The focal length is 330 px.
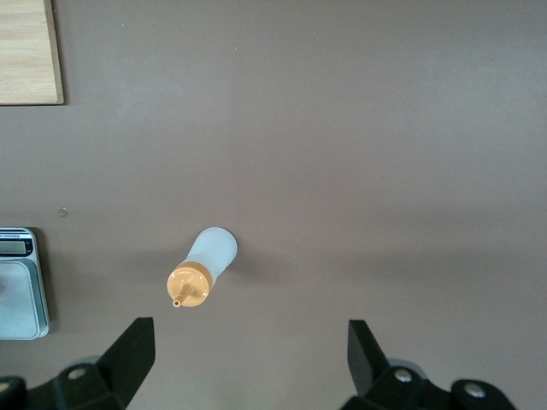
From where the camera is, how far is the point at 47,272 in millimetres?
586

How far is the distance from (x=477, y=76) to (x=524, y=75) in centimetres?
6.7

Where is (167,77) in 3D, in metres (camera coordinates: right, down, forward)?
(-0.167, -0.199, 0.507)

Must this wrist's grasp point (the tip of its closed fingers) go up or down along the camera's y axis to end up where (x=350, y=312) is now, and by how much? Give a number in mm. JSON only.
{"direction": "down", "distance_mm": 123}

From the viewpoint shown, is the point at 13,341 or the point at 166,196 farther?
the point at 13,341

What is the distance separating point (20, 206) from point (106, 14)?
0.350 m

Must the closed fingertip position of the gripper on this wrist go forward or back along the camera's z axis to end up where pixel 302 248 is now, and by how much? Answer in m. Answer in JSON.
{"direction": "forward", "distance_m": 0.386}

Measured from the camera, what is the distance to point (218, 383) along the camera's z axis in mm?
614

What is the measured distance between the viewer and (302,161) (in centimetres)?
52.2

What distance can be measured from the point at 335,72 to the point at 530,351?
0.576 m

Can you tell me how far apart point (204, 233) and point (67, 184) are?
0.250 meters

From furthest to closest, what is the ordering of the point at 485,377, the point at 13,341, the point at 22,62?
1. the point at 13,341
2. the point at 485,377
3. the point at 22,62

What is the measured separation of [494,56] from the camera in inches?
18.77

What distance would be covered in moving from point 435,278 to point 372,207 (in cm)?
16.4

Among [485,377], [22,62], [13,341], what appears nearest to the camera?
[22,62]

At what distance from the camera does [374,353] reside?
0.387ft

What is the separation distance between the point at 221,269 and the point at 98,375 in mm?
366

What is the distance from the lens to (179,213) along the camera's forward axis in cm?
55.0

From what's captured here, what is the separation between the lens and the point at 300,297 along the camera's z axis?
569 mm

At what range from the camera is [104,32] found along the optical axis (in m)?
0.499

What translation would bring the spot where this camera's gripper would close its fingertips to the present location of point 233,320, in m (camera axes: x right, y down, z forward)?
(-0.063, 0.143, 0.421)

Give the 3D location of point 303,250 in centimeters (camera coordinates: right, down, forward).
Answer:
(4.7, 7.4, 55.1)

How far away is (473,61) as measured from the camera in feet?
1.573

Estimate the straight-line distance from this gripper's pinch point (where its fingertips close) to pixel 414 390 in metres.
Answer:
0.085

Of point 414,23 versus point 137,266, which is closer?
point 414,23

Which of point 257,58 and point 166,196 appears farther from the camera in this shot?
point 166,196

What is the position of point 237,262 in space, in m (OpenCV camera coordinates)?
(-0.065, 0.096, 0.562)
